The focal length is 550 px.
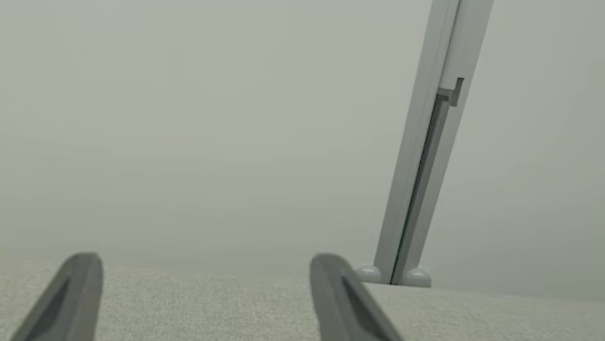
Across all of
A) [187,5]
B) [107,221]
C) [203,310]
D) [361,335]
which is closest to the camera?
[361,335]

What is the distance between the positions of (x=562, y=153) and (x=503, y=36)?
174 mm

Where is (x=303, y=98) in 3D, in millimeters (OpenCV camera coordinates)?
(-1, -85, 684)

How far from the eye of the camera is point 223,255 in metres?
0.734

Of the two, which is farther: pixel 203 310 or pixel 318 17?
pixel 318 17

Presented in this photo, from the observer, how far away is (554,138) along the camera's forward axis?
738 millimetres

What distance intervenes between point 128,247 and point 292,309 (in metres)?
0.391

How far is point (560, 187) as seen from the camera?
76.1 cm

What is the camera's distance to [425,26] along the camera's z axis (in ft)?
2.217

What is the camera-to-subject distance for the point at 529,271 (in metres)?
0.797

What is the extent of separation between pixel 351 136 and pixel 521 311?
31.8 centimetres

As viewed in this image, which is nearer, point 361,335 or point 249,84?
point 361,335

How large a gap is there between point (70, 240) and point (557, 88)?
2.121 ft

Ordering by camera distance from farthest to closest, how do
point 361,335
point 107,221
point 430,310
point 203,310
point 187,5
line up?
point 107,221 → point 187,5 → point 430,310 → point 203,310 → point 361,335

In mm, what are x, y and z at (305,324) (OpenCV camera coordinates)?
(2, 109, 378)

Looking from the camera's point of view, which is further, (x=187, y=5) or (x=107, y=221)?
(x=107, y=221)

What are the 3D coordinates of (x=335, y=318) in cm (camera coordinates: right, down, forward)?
(0.5, 2.4, 8.9)

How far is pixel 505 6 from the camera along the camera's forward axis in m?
0.681

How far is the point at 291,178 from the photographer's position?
28.03 inches

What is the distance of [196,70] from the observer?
2.154ft

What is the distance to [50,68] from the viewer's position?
0.634 metres

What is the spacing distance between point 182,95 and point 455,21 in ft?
1.084

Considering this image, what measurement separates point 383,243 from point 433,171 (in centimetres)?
11.6
